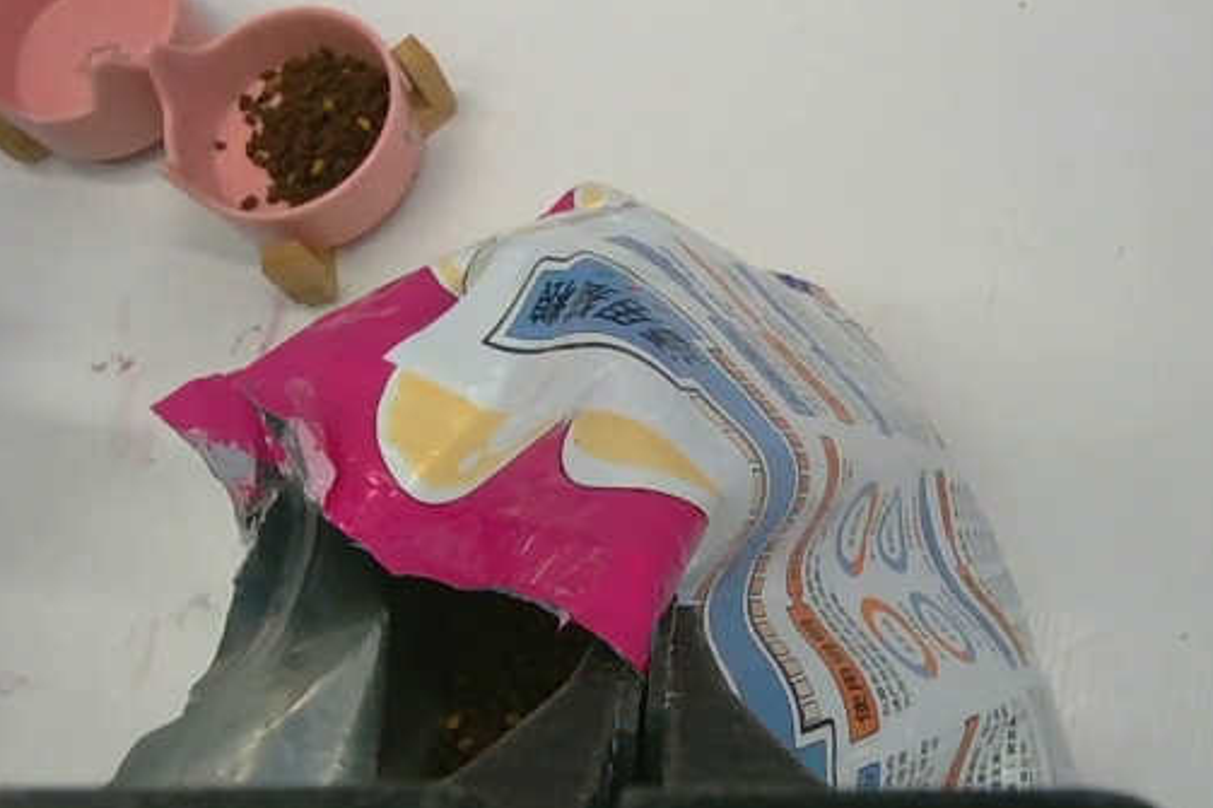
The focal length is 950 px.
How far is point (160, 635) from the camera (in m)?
0.485
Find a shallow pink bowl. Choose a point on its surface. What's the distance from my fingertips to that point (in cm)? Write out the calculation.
Where the fingertips would meet: at (657, 627), depth ~ 14.9 cm
Shallow pink bowl: at (203, 80), depth ~ 51.0 cm
Ahead = object depth - fingertip depth = 51.0 - 14.9 = 36.1 cm
Right of the fingertips ~ -26.2 cm
Down from the fingertips ~ -24.9 cm
Distance = sqrt(ahead**2 + right**2 + down**2) = sqrt(36.1**2 + (-26.2)**2 + (-24.9)**2) = 51.1 cm
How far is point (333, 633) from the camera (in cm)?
19.3
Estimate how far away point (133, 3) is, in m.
0.552
